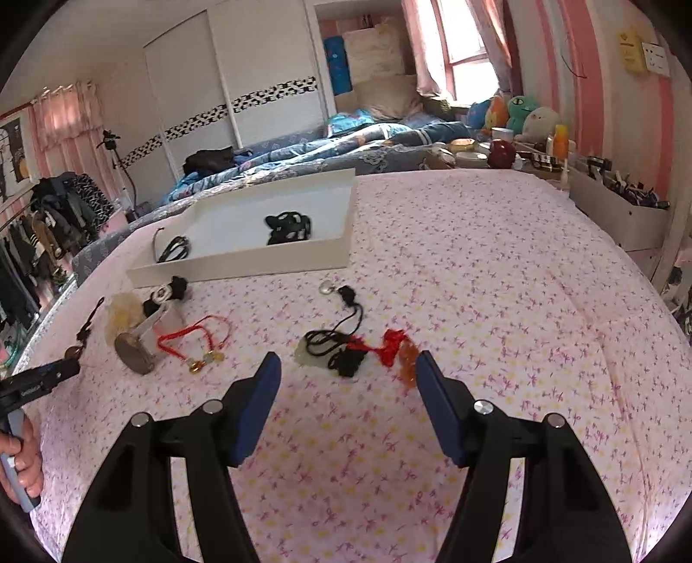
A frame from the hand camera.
1. Estimate how far the surface at column 165, row 193 lies from the surface at column 297, row 351 in the physical scene. A rough figure will do. Don't use digits.
Three hundred sixty-one centimetres.
2. Estimate how far the surface at column 155, row 246 lies from the surface at column 261, row 116 in the physical scene. A rough figure will do. Don't use digits.
Two hundred fifty-nine centimetres.
3. Estimate how far the surface at column 354, row 220 lies from the surface at column 174, row 156 in the physical scene. A rough figure will do. Don't use digits.
Three hundred twenty-nine centimetres.
4. How much farther than the surface at column 238, row 237 is the surface at column 165, row 193 from the camera? A rough figure will do. Don't use digits.
Two hundred thirty-four centimetres.
5. From this vantage point, how far off is the surface at column 174, row 156? A rough figure will do. Don't use digits.
Two hundred forty-three centimetres.
6. Which of the surface at column 354, row 220 and the surface at column 261, row 116 is at the greater distance from the camera?
The surface at column 261, row 116.
7. Please compare the surface at column 155, row 246 and the surface at column 297, row 351 and say which is nearer to the camera.
The surface at column 297, row 351.
